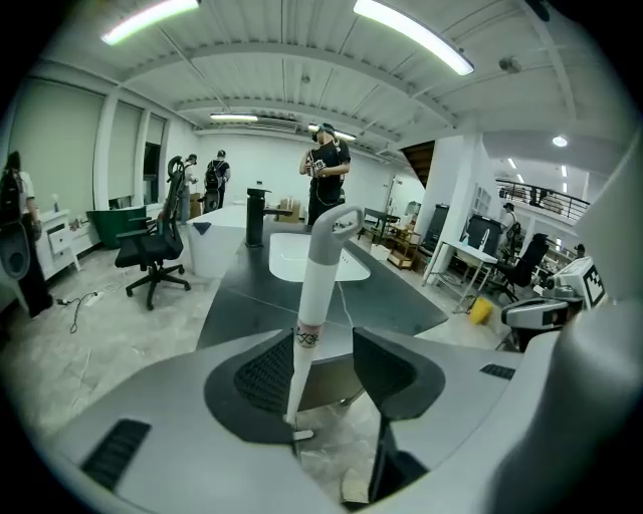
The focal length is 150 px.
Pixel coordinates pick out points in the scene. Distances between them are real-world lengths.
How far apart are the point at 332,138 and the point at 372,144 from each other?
3.721 m

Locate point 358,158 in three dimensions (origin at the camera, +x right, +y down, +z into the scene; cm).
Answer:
(113.4, -318.2, 432.2)

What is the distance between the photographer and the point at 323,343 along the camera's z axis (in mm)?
196

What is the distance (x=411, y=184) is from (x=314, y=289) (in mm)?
6260

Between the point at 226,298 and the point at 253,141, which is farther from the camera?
the point at 253,141

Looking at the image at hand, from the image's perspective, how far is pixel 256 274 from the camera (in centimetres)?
32.3

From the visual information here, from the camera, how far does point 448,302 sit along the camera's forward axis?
1.719 metres

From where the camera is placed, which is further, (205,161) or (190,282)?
(205,161)

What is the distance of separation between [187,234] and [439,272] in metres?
3.319

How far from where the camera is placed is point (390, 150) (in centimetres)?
358.7

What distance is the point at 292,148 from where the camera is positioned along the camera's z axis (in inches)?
153.53

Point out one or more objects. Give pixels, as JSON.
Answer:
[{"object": "tiny dark logo band", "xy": [308, 336]}]

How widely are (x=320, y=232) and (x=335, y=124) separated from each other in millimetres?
4432

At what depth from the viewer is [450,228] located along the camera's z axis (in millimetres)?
1916

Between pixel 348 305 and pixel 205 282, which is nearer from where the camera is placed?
pixel 348 305

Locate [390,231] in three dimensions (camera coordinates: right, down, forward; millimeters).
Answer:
(1552, -584, 3304)

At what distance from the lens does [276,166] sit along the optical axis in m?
4.026

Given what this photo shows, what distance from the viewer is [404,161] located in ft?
13.830
